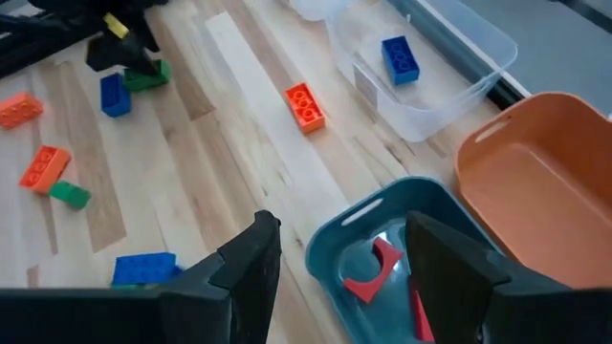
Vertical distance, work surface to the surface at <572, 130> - 0.054 m
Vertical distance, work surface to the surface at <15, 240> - 0.000 m
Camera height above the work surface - 0.354 m
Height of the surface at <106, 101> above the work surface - 0.023 m
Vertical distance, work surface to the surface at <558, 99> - 0.077 m
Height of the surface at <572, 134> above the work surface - 0.049 m
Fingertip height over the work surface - 0.246 m
